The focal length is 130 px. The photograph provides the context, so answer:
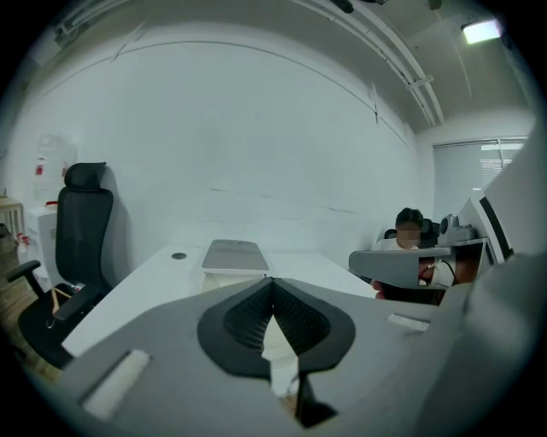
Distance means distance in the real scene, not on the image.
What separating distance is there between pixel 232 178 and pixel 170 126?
44.3 cm

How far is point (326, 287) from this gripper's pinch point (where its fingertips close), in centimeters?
43.9

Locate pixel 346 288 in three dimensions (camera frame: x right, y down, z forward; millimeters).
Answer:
(289, 285, 433)

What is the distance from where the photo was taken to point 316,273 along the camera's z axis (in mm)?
537

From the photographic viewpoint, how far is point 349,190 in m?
0.860

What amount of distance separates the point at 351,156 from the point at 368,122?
0.518 meters

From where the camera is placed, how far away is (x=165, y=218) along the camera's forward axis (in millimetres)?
538

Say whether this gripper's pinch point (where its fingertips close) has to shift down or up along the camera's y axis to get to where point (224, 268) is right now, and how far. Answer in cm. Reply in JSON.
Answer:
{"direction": "down", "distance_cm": 9.0}

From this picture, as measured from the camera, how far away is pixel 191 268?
0.420 metres

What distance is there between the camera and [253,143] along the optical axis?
62.0 centimetres

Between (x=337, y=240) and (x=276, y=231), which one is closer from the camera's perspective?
(x=276, y=231)

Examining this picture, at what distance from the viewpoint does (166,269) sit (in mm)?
364

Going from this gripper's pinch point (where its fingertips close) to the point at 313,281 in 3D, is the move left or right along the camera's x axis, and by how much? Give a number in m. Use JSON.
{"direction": "right", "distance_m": 0.150}

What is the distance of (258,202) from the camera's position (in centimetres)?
67.2

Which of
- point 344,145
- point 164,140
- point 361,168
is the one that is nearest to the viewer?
point 164,140

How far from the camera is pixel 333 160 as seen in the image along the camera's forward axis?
2.572 ft

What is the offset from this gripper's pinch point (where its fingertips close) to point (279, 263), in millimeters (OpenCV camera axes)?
(22, 171, 484)

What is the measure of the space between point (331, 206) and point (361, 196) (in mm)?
337

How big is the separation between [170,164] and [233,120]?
1.285 feet

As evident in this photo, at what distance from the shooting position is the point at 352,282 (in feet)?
1.567

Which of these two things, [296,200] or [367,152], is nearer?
[296,200]

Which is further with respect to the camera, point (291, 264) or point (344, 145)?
point (344, 145)

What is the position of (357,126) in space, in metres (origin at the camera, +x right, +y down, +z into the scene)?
(0.697, -0.749, 0.830)

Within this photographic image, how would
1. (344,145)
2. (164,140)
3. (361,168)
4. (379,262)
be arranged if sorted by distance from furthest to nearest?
1. (361,168)
2. (344,145)
3. (164,140)
4. (379,262)

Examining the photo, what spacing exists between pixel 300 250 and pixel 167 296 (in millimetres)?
694

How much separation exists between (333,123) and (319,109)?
0.467ft

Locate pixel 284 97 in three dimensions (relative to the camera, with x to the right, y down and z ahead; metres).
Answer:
(0.065, -0.736, 0.627)
